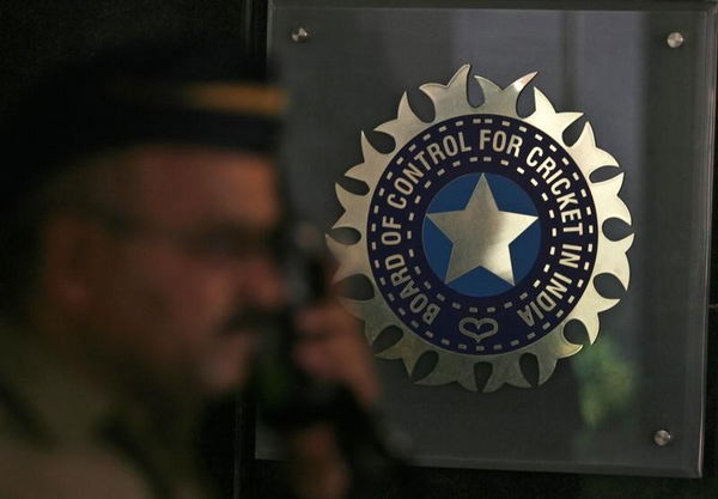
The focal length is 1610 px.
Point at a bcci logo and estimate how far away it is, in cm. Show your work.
Location: (484, 233)
Endpoints: (472, 389), (491, 83)
Span in the image = √((491 - 472)² + (389 - 83)²) = 307 px
Actual span ≈ 32.0 cm
Distance = focal length × actual span / span in the image = 1610 × 32.0 / 307 = 167.8 cm
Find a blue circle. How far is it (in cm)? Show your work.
Location: (516, 248)
Endpoints: (481, 296), (482, 174)
Span in the image = √((482 - 481)² + (296 - 174)²) = 122 px
Actual span ≈ 12.7 cm
Distance = focal length × actual span / span in the image = 1610 × 12.7 / 122 = 167.6 cm
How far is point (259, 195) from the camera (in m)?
0.927
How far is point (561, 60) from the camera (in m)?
1.677
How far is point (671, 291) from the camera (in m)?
1.669
